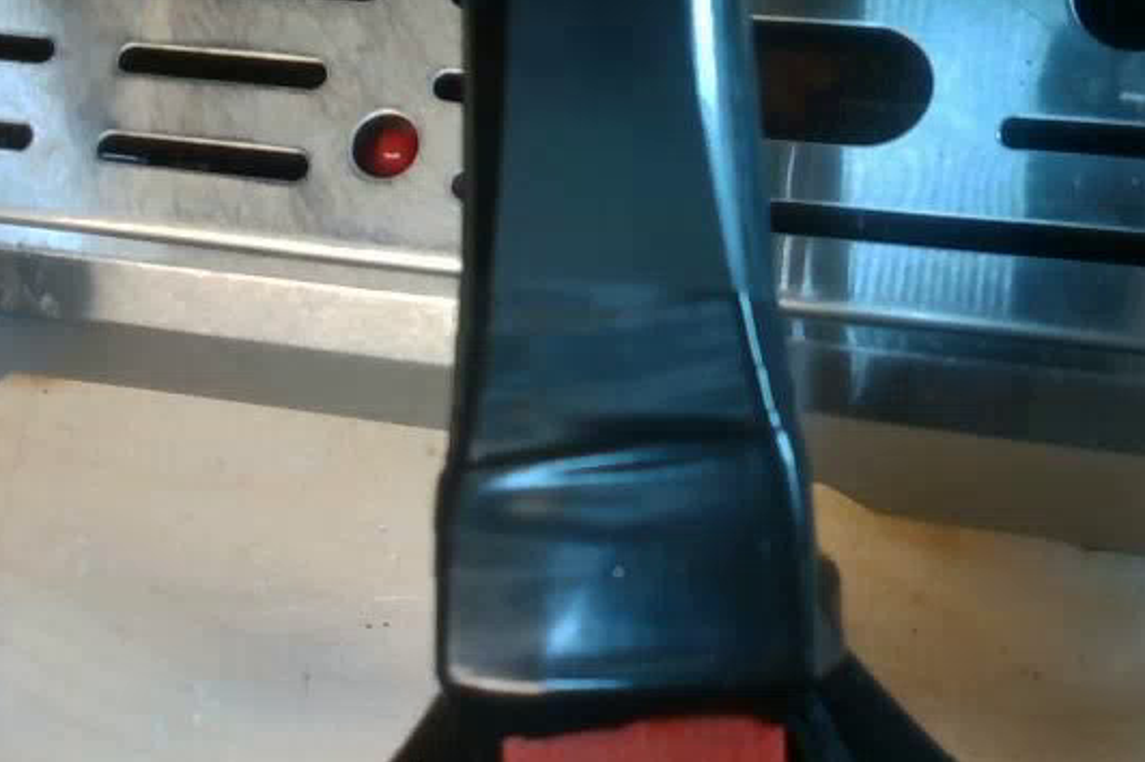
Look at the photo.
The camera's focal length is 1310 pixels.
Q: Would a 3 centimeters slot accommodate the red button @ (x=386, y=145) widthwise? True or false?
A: True
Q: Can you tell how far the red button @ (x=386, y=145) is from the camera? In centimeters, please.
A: 20.9 centimeters
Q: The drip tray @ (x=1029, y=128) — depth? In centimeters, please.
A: 19.1 centimeters
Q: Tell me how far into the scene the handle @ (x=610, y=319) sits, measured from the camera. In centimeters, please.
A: 9.2 centimeters
